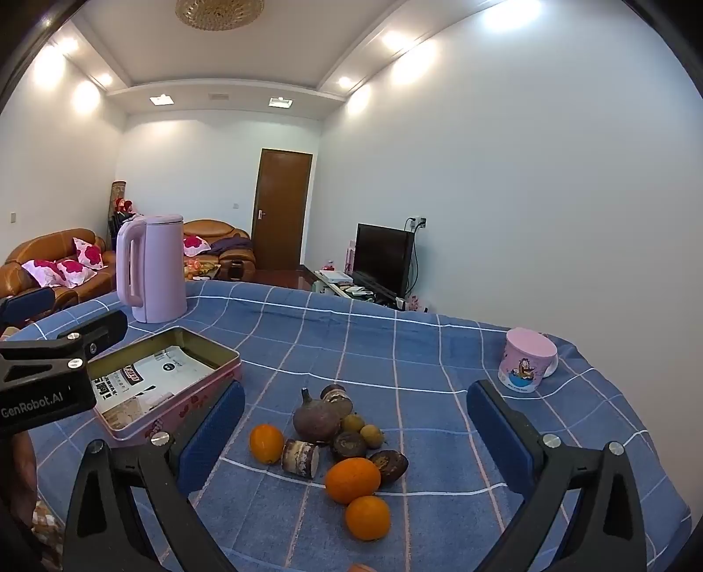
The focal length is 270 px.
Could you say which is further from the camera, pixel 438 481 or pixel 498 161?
pixel 498 161

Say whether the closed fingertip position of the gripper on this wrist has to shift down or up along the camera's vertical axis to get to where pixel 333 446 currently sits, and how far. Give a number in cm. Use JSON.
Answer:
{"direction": "down", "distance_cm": 10.1}

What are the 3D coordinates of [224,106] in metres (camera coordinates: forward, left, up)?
(3.094, 2.080, 3.134)

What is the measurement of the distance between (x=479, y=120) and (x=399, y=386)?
157.9 cm

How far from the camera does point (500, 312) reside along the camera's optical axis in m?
1.207

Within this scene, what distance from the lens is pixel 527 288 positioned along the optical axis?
3.468 ft

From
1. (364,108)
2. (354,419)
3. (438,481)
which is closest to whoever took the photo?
(438,481)

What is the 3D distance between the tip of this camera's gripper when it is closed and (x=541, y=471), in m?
0.094

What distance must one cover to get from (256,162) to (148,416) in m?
4.496

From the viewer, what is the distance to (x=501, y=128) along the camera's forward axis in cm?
106.2

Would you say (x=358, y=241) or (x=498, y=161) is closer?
(x=498, y=161)

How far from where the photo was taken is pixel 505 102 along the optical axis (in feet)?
3.253

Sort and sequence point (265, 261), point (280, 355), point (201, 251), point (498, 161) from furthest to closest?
point (265, 261) → point (201, 251) → point (498, 161) → point (280, 355)

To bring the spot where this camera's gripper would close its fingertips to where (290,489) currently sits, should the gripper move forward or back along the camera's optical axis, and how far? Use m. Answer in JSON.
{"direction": "forward", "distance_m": 0.065}

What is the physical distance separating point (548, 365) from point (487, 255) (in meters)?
1.039

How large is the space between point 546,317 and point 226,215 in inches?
168.86

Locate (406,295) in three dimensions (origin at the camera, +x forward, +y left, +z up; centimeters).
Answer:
(187.1, -36.3, 4.9)

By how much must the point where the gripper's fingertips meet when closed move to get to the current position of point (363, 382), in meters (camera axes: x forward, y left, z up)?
(0.257, -0.012, -0.080)

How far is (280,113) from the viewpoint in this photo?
3581 mm

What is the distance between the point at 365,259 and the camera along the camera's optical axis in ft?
7.212

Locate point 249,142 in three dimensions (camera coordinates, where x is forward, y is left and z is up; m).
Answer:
(3.580, 1.693, 2.590)

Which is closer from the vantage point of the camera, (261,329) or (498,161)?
(261,329)

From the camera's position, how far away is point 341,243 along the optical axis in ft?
10.103

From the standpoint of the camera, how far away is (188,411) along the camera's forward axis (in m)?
0.233

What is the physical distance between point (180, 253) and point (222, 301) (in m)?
0.143

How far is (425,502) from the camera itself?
190 mm

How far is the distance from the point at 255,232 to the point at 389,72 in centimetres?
312.6
